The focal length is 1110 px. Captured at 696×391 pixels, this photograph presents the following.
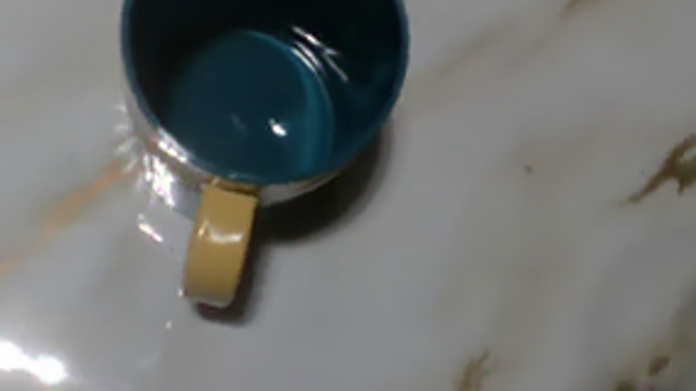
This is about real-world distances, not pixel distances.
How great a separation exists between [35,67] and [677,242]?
0.251m

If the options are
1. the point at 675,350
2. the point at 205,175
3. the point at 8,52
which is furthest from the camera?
the point at 675,350

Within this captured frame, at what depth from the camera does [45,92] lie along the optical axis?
400mm

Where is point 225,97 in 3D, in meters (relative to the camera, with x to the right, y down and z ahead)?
(-0.046, -0.036, 0.410)

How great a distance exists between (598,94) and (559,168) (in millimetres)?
34

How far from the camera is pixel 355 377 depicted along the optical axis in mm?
403

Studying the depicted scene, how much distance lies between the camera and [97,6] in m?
0.410

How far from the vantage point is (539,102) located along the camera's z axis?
0.436 meters

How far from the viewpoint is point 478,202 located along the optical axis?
0.424m

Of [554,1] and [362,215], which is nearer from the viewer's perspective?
[362,215]

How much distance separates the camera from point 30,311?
38.6cm

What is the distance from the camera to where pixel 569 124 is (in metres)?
0.436

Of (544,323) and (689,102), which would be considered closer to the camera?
(544,323)

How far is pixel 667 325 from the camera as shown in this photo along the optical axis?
42.9cm

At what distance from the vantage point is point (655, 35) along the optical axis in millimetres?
450

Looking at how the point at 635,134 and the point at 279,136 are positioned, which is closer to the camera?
the point at 279,136

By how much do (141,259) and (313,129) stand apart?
80 mm

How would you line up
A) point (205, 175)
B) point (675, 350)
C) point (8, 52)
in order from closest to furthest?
point (205, 175) → point (8, 52) → point (675, 350)

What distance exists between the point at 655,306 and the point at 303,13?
174mm

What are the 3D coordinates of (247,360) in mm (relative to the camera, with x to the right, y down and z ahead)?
(-36, 59, 397)

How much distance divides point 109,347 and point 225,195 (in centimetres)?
10.0

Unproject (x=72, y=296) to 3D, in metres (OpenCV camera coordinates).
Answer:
(-0.098, 0.036, 0.389)

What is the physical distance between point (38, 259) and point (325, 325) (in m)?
0.106
